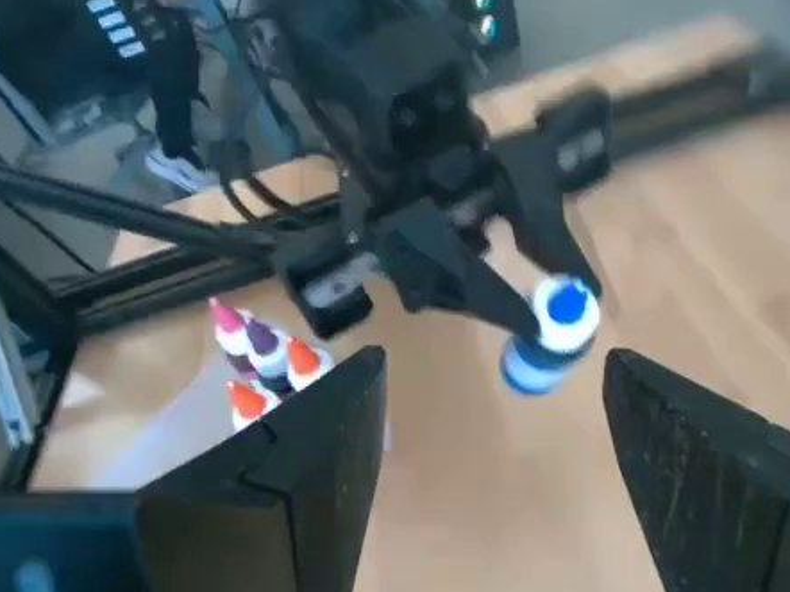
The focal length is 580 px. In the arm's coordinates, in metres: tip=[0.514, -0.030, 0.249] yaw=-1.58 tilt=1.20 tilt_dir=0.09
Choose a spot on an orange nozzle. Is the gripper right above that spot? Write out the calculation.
Orange nozzle: at (247, 401)
Spot straight below the gripper: below the picture
Error right in the picture: about -0.157 m
Error up in the picture: about 0.119 m
Picture right, in the arm's axes = (cos(yaw), sin(yaw)) = (cos(-1.58), sin(-1.58)) = (-0.009, -1.000)
Picture up, in the arm's axes = (-sin(yaw), cos(yaw)) = (1.000, -0.009)
Move = error right * picture right + error up * picture up = -0.157 * (-0.009, -1.000) + 0.119 * (1.000, -0.009) = (0.120, 0.156) m
New position = tip + move = (0.514, -0.030) + (0.120, 0.156) = (0.634, 0.126) m
Length of the move = sqrt(0.120^2 + 0.156^2) = 0.197 m
Lined up (within 0.02 m)? 0.197 >= 0.02, so no
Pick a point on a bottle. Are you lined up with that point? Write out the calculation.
Bottle: at (538, 360)
Spot straight below the gripper: below the picture
Error right in the picture: about 0.001 m
Error up in the picture: about 0.092 m
Picture right, in the arm's axes = (cos(yaw), sin(yaw)) = (cos(-1.58), sin(-1.58)) = (-0.009, -1.000)
Picture up, in the arm's axes = (-sin(yaw), cos(yaw)) = (1.000, -0.009)
Move = error right * picture right + error up * picture up = 0.001 * (-0.009, -1.000) + 0.092 * (1.000, -0.009) = (0.092, -0.002) m
New position = tip + move = (0.514, -0.030) + (0.092, -0.002) = (0.606, -0.032) m
Length of the move = sqrt(0.092^2 + (-0.002)^2) = 0.092 m
Lined up (within 0.02 m)? 0.092 >= 0.02, so no
